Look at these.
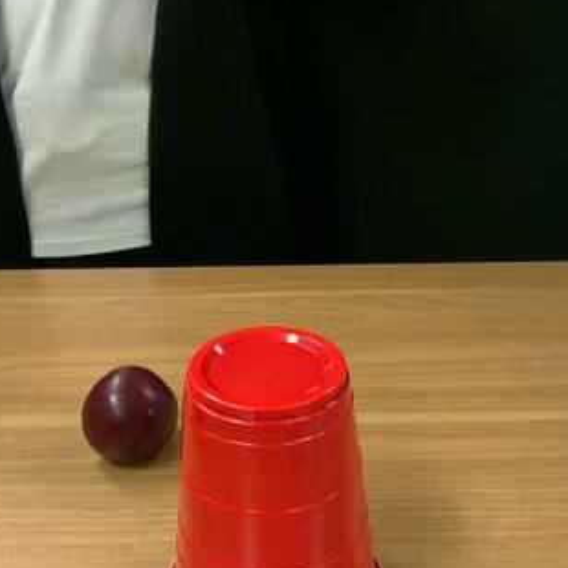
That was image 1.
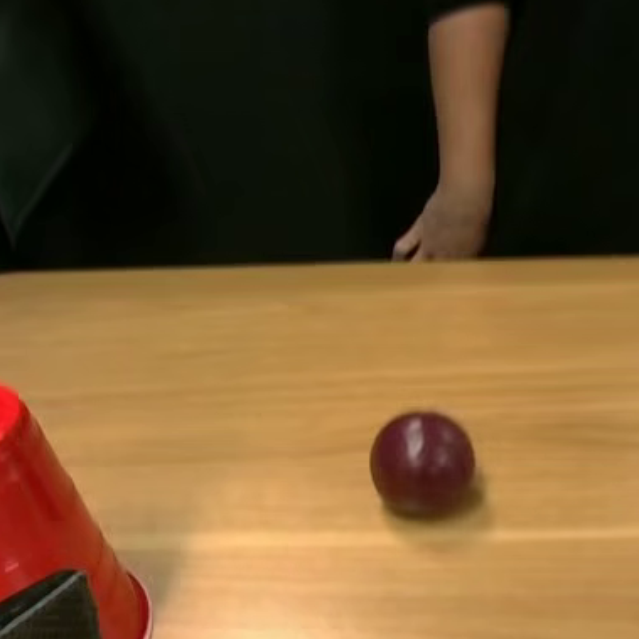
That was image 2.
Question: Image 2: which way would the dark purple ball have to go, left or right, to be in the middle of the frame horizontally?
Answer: left

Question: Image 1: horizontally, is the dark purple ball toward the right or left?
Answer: left

